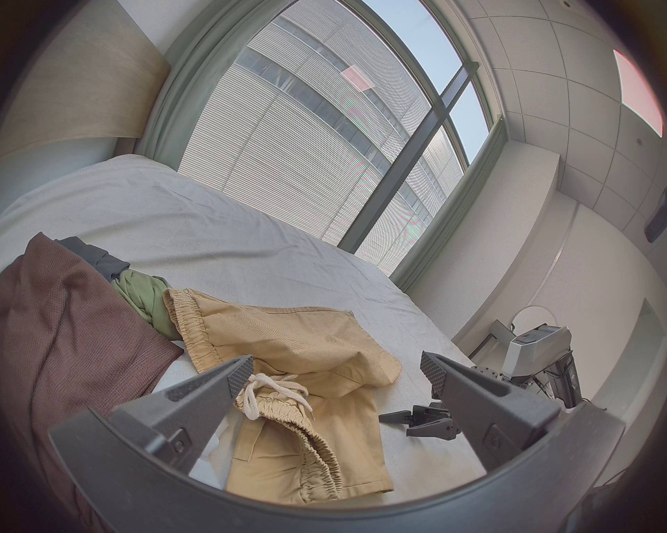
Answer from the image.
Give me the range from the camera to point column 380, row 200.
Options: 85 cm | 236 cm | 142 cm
142 cm
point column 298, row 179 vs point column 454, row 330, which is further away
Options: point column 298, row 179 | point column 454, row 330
point column 454, row 330
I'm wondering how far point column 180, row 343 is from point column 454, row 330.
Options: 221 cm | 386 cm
221 cm
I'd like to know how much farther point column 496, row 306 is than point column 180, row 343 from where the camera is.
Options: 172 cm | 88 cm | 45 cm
172 cm
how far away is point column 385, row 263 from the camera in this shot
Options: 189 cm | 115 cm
189 cm
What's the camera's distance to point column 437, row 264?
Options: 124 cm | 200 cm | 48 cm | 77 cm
200 cm
